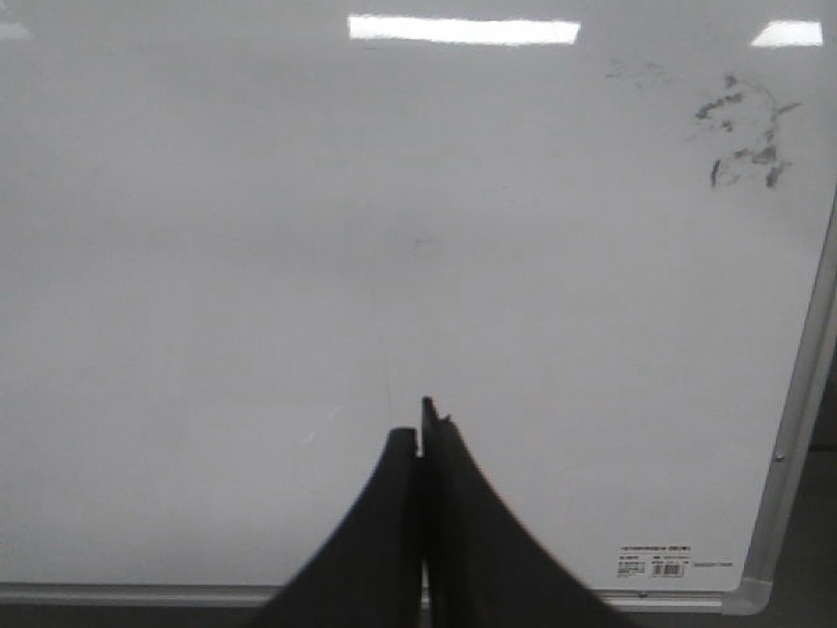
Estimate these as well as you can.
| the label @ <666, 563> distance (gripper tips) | 38 cm |
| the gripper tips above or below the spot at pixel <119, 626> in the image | above |
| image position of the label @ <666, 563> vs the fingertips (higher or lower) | lower |
